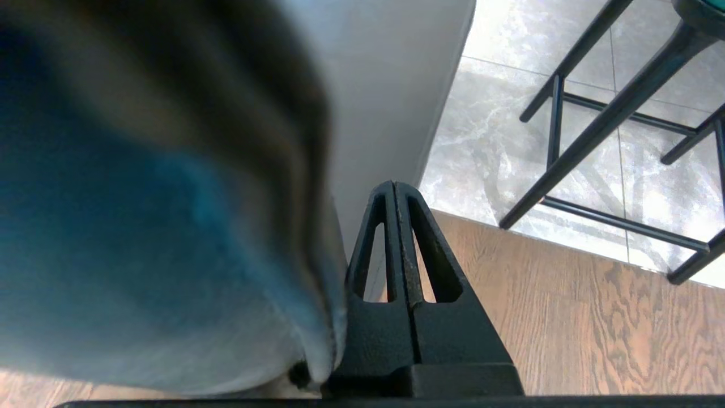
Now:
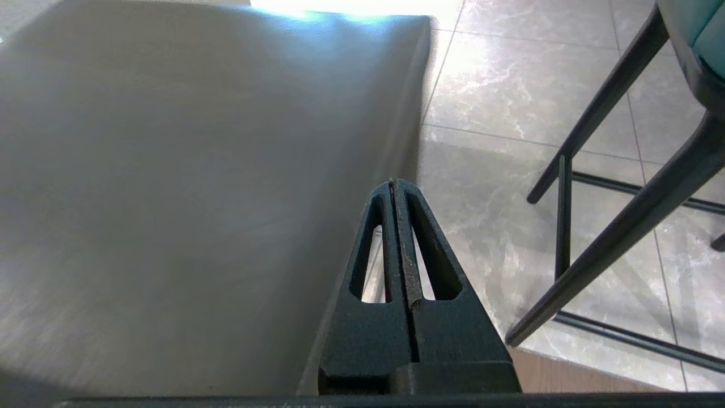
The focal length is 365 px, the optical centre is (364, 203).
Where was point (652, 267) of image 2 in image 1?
[614, 175]
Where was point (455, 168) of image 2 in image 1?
[459, 89]
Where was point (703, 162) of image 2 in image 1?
[671, 62]
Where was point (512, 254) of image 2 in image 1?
[506, 162]
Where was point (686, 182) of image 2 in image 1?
[656, 79]
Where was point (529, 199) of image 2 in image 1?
[521, 118]
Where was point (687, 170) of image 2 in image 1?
[659, 69]
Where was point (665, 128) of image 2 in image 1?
[638, 64]
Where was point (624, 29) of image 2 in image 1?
out of view
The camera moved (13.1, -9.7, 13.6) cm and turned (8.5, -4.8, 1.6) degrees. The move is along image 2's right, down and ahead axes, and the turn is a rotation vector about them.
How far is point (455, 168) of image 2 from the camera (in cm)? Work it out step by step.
Match in image 1: (459, 89)
Lens distortion: small
Without the rotation = (459, 89) rotated by (-8.5, 4.8, -1.6) degrees = (486, 141)
Parallax in x = 486 - 455 = 31 px
Pixels from centre = 486 - 364 = 122 px
Depth = (focal length * move right - pixels from centre * move ahead) / parallax = (365 * 13.1 - 122 * 13.6) / 31 = (4781.5 - 1659.2) / 31 = 3122.3 / 31 = 100.7 cm
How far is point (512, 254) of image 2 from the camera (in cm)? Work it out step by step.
Match in image 1: (506, 162)
Lens distortion: small
Without the rotation = (506, 162) rotated by (-8.5, 4.8, -1.6) degrees = (541, 211)
Parallax in y = 211 - 254 = -43 px
Pixels from centre = 211 - 203 = 8 px
Depth = (focal length * move down - pixels from centre * move ahead) / parallax = (365 * (-9.7) - 8 * 13.6) / (-43) = (-3540.5 - 108.8) / (-43) = -3649.3 / (-43) = 84.9 cm
